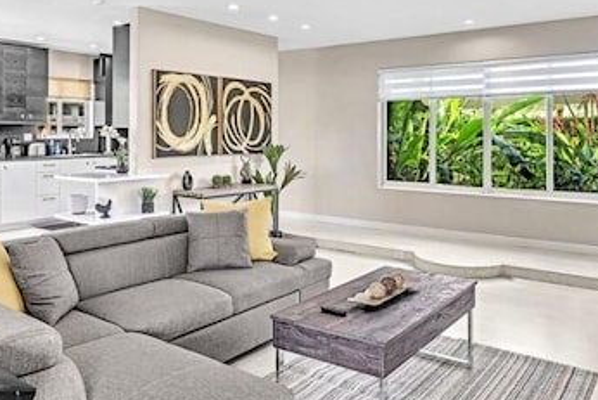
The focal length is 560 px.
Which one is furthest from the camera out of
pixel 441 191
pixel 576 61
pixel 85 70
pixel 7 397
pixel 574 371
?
pixel 85 70

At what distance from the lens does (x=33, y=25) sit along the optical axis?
21.1ft

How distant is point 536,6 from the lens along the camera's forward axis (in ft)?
17.6

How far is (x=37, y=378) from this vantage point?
173 cm

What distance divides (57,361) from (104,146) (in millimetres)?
7646

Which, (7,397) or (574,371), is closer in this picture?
(7,397)

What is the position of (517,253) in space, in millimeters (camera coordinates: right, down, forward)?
(2322, 552, 6075)

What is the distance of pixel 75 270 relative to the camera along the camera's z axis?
128 inches

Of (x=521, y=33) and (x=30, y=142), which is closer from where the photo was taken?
(x=521, y=33)

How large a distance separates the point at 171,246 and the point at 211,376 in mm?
1700

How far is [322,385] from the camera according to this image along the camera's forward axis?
3171 millimetres

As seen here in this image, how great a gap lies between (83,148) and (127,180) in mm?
3879

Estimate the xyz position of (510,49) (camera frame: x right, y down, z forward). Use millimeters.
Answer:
(2432, -1738, 6367)

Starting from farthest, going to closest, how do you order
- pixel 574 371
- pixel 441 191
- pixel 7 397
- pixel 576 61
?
pixel 441 191
pixel 576 61
pixel 574 371
pixel 7 397

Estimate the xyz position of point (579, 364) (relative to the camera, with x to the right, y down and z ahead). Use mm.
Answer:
(1710, 988, 3544)

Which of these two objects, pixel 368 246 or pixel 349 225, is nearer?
pixel 368 246

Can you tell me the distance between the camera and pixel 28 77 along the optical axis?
7992 mm

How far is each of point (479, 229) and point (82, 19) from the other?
17.1 ft

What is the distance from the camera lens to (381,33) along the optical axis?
6.91 metres

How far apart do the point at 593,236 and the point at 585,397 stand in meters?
3.43

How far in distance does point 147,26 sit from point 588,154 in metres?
4.84

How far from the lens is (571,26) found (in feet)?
19.6

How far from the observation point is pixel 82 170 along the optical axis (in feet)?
26.6
